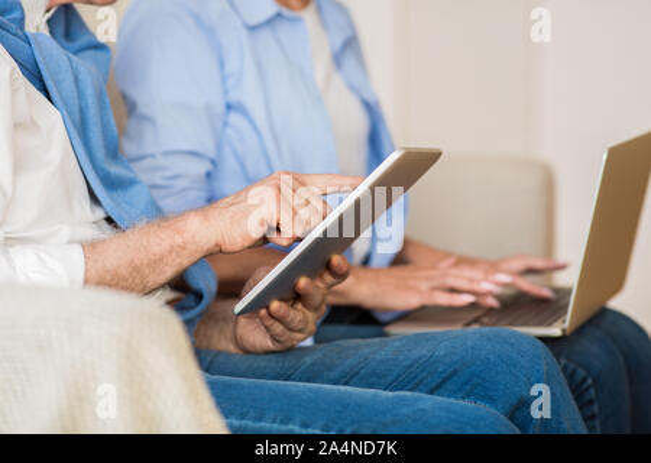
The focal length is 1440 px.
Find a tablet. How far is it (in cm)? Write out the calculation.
Position in the image: (342, 226)
Endpoints: (236, 314), (437, 149)
Span in the image = sqrt((437 - 236)^2 + (314 - 149)^2) = 260 px
Real span ≈ 23.0 cm
Distance = focal length * real span / span in the image = 1440 * 23.0 / 260 = 127.4 cm
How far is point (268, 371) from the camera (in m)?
1.392
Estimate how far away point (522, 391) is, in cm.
129.2
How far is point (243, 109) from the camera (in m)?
1.639
